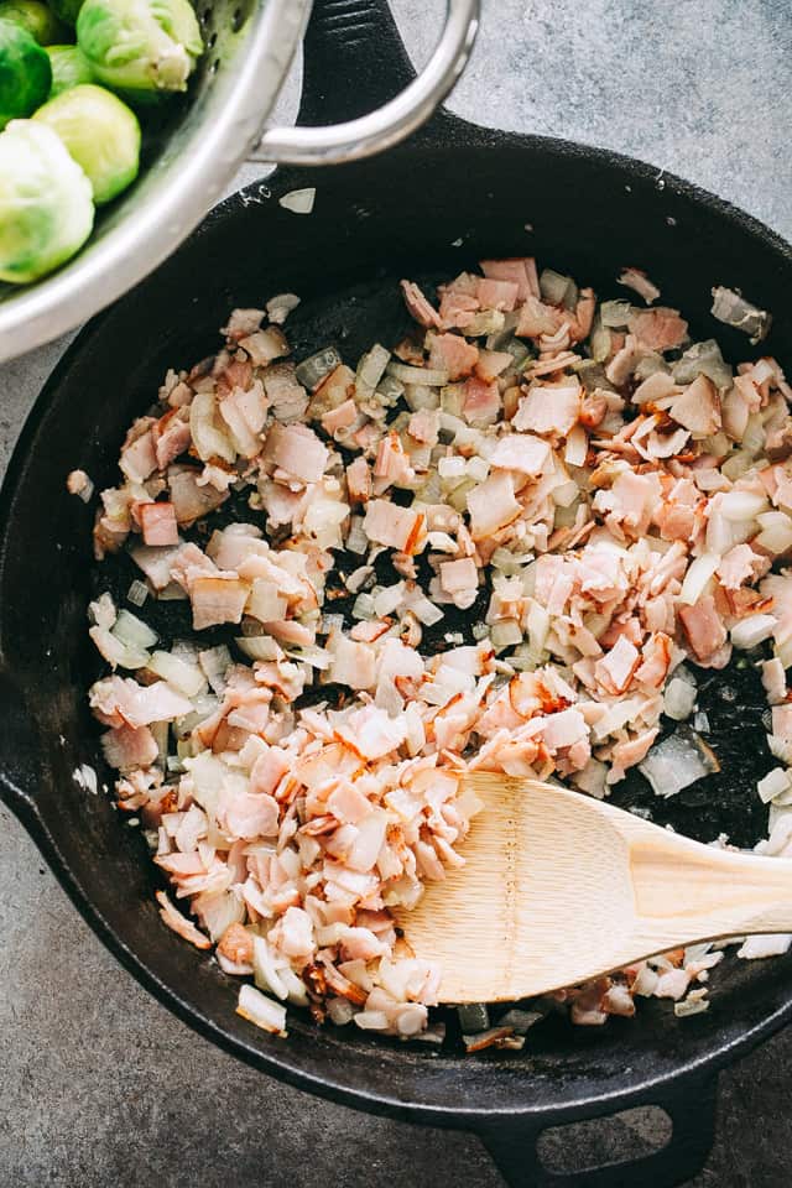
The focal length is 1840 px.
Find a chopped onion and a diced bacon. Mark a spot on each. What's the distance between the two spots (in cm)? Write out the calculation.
Chopped onion: at (678, 762), depth ≈ 56.7 cm
Diced bacon: at (136, 702), depth ≈ 55.6 cm
Gap in the image plane ≈ 16.7 cm
Depth gap = 56.7 - 55.6 = 1.1 cm
Distance = √(gap in the image plane² + depth gap²) = √(16.7² + 1.1²) = 16.7 cm
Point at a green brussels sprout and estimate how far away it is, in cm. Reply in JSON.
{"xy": [97, 136], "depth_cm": 45.9}
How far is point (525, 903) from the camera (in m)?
0.54
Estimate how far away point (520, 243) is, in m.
0.57
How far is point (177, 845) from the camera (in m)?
0.55
